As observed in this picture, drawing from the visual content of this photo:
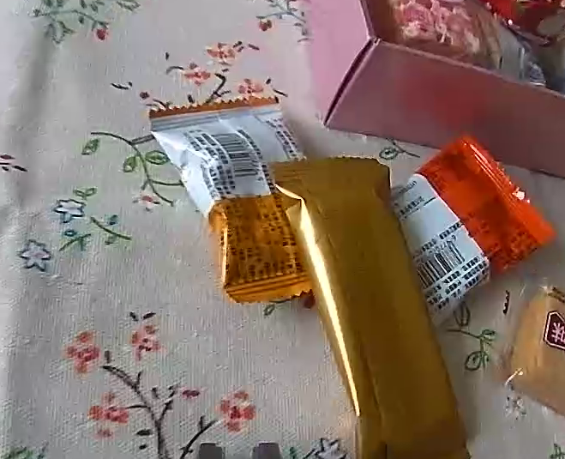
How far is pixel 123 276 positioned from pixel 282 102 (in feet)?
0.305

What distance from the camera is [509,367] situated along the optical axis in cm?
20.5

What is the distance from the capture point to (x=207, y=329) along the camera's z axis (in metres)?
0.178

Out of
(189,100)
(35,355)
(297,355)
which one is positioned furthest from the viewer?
(189,100)

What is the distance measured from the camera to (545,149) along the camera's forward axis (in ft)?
0.818

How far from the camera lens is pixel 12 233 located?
0.563 feet

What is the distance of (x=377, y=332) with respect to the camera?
0.175 m

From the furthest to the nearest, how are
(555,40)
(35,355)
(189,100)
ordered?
(555,40)
(189,100)
(35,355)

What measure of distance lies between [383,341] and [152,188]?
8.4 centimetres

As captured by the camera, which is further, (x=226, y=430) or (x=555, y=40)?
(x=555, y=40)

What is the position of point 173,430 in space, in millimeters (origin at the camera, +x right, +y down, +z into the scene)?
(-28, 52, 160)

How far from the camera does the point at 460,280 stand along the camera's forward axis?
200 millimetres

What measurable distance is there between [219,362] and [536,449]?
11.0 centimetres

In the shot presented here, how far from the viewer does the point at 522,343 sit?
0.199 m

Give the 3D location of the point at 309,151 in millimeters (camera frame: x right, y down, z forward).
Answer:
(10, -27, 224)

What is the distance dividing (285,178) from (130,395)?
77 millimetres

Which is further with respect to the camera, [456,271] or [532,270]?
[532,270]

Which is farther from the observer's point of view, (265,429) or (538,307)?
(538,307)

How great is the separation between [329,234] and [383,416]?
0.053 m

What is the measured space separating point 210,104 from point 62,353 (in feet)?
0.333

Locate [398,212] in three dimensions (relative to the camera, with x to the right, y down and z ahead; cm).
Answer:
(3.8, -0.6, 20.7)

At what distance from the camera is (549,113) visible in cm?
22.7

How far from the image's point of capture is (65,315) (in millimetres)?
166
